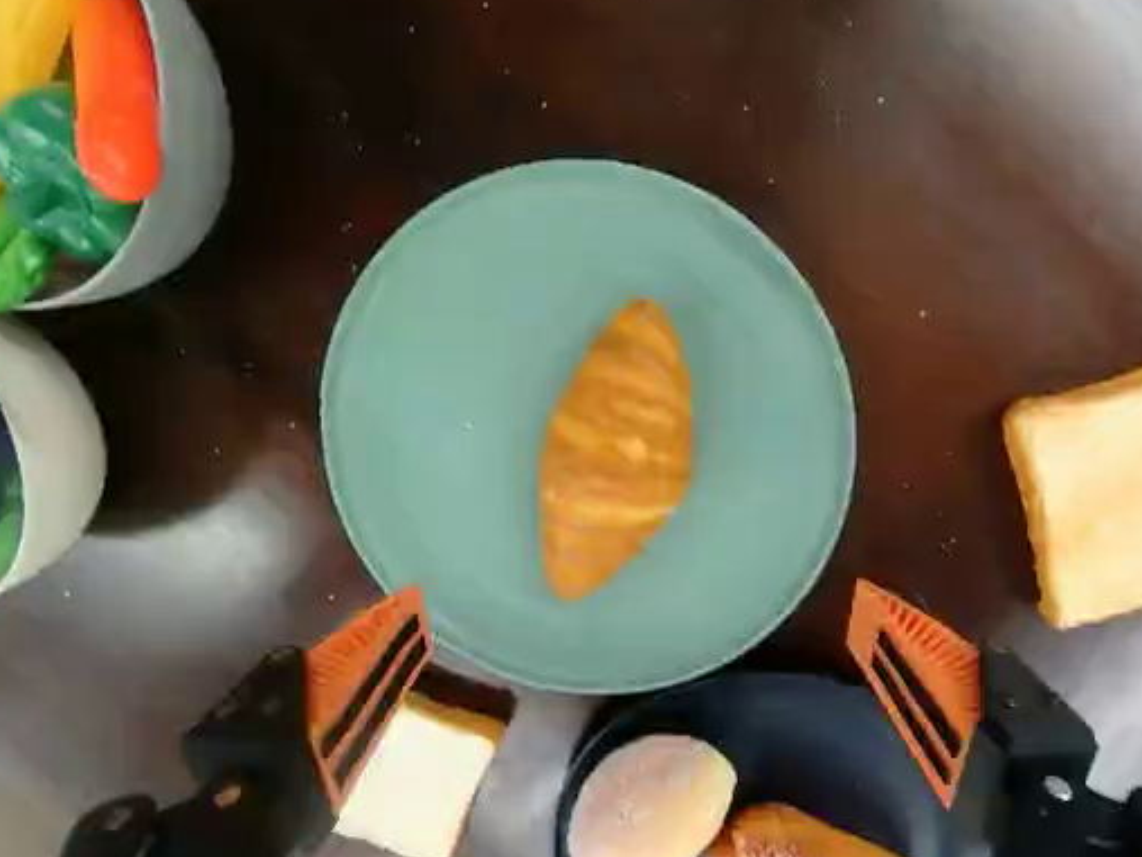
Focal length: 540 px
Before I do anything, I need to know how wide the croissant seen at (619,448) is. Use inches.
2.6 in or so.
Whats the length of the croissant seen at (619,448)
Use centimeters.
About 11.9 cm.
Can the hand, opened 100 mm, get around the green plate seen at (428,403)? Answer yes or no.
No.
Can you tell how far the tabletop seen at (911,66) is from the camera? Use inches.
Maybe 8.6 in.
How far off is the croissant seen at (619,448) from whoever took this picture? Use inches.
About 9.1 in from the camera.
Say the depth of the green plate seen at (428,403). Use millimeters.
Estimated at 260 mm.
